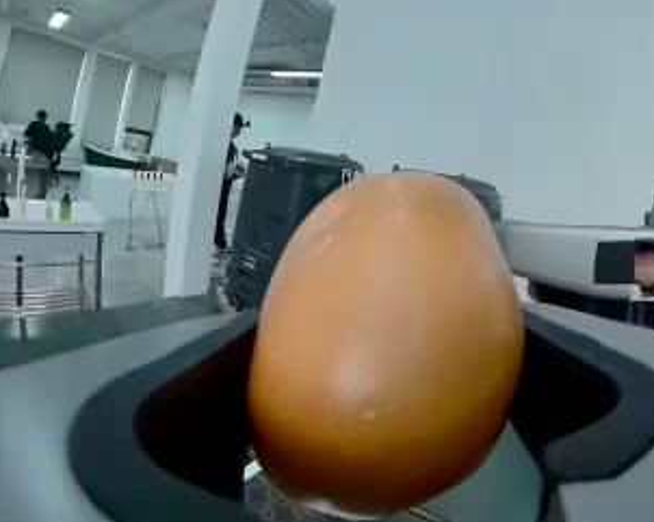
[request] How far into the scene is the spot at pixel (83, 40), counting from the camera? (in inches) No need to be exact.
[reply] Roughly 164 inches.
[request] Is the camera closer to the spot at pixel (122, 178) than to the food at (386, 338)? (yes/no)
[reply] No
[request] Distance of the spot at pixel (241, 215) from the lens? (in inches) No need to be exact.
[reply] 71 inches, roughly.
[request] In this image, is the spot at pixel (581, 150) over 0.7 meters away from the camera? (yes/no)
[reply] Yes
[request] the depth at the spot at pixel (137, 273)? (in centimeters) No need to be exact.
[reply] Somewhere near 291 centimeters.
